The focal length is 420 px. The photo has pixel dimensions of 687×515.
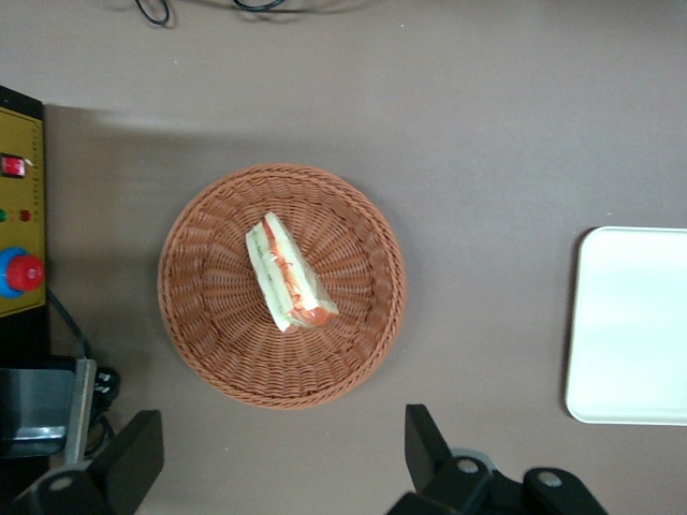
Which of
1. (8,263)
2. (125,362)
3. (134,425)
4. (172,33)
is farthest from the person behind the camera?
(125,362)

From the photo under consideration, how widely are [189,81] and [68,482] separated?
523 millimetres

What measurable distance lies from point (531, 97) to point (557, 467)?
0.498 meters

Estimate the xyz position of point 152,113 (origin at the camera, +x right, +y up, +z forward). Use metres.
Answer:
(-0.245, 0.190, 0.523)

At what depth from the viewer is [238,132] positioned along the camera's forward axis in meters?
0.526

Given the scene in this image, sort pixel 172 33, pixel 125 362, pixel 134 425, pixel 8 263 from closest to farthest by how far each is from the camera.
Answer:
pixel 134 425 < pixel 8 263 < pixel 172 33 < pixel 125 362

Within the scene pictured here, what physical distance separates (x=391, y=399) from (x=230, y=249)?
29.2cm

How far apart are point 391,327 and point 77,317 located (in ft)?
1.359

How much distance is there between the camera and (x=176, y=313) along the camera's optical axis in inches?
19.65

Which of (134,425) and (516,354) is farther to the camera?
(516,354)

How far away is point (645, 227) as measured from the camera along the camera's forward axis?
21.10 inches

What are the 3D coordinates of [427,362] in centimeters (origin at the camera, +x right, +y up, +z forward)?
(10.9, -13.3, 55.7)

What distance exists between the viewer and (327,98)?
522mm

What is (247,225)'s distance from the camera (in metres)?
0.521

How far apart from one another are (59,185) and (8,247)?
0.348 ft

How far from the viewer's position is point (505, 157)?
530mm

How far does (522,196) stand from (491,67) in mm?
167

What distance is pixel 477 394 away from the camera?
1.842ft

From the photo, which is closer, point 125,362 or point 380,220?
point 380,220

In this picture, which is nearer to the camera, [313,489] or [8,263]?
[8,263]

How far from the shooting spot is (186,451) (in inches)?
22.43

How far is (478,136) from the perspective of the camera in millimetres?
527

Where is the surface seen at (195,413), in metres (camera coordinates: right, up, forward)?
(-0.205, -0.205, 0.564)
